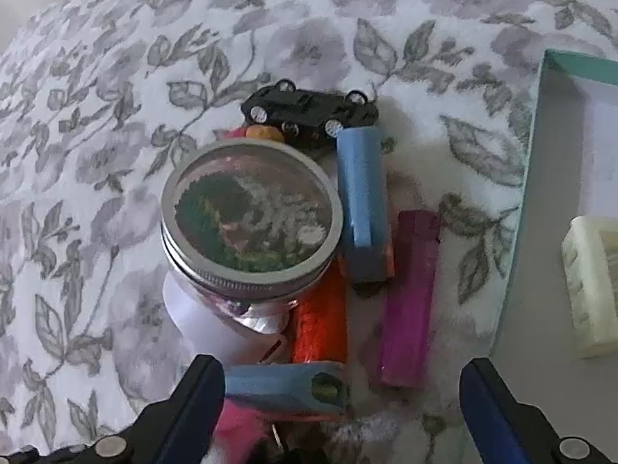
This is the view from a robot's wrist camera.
Estimate depth: the jar lid.
[A] 25 cm
[B] 15 cm
[B]

Which of the two, the black toy car or the floral blanket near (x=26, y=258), is further from the camera?
[A] the black toy car
[B] the floral blanket
[B]

Do you know how wide the jar lid is?
[A] 14 cm
[B] 27 cm
[C] 7 cm
[C]

